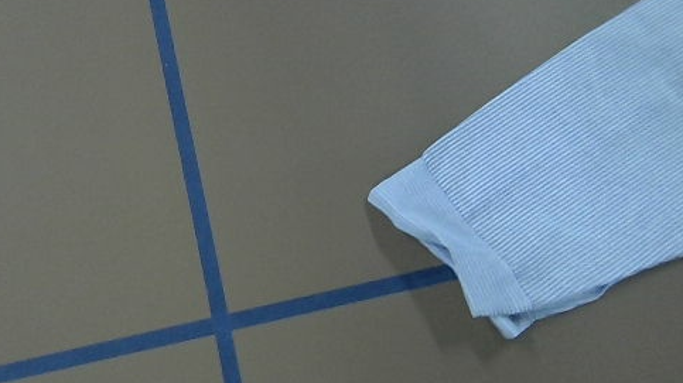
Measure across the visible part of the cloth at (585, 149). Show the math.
Actual size ≈ 13.4 cm
Edge pixels: (533, 71), (660, 262)
Size in the image = √((660 − 533)² + (262 − 71)²) = 229 px
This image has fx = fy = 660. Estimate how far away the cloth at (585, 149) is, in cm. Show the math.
Distance from the camera = focal length × actual size / size in the image = 660 × 13.4 / 229 = 38.6 cm
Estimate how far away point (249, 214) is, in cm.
39.4
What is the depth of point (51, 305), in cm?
38.3
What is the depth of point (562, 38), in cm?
41.5
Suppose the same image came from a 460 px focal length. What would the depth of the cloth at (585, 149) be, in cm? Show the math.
Distance from the camera = focal length × actual size / size in the image = 460 × 13.4 / 229 = 26.9 cm
